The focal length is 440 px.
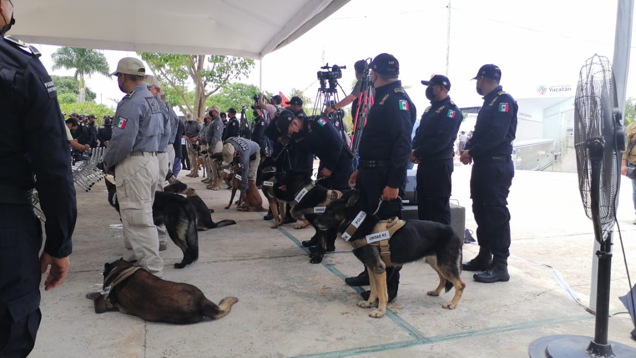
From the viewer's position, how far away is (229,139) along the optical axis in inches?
297

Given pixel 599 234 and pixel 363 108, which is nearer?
pixel 599 234

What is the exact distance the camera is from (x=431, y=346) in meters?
2.77

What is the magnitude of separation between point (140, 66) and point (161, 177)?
192cm

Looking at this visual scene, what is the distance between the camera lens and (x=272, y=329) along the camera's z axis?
9.86 feet

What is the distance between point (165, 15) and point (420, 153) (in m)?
5.81

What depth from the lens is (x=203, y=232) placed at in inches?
234

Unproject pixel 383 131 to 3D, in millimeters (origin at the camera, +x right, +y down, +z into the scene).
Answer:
(551, -399, 3673)

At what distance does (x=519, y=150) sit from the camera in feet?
66.8

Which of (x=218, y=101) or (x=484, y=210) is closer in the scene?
(x=484, y=210)

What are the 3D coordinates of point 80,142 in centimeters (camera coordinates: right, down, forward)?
(-723, -111, 1337)

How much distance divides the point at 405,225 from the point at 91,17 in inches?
297

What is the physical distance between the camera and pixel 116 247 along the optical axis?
5.09 m

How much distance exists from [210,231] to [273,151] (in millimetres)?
2302

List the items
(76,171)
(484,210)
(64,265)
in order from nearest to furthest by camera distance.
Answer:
1. (64,265)
2. (484,210)
3. (76,171)

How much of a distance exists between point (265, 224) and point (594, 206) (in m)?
4.75

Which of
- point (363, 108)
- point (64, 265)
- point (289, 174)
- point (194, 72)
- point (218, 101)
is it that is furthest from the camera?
point (218, 101)

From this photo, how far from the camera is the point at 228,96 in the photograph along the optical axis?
38.1 metres

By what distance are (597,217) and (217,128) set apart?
8.94 m

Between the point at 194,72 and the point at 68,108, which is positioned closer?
the point at 194,72

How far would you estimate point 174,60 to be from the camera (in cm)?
2090

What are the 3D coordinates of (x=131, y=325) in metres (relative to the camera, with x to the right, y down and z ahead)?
(-1.27, 1.01, 3.00)

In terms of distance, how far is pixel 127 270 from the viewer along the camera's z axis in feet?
10.3
